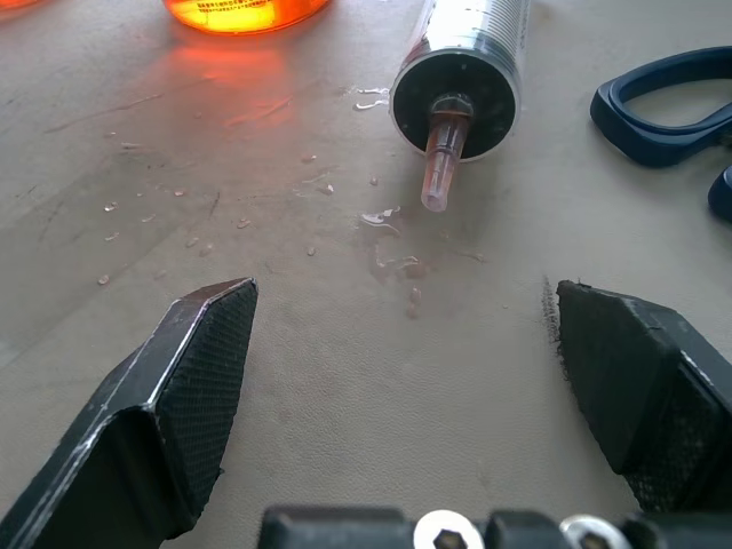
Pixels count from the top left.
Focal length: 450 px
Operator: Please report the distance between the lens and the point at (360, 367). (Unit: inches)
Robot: 4.0
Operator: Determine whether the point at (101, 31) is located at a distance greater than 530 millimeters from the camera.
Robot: no
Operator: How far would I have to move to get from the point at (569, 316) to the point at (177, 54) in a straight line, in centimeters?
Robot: 19.4
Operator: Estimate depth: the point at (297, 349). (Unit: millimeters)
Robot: 106
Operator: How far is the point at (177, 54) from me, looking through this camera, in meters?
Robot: 0.197
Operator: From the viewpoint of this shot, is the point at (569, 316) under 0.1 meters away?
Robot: yes
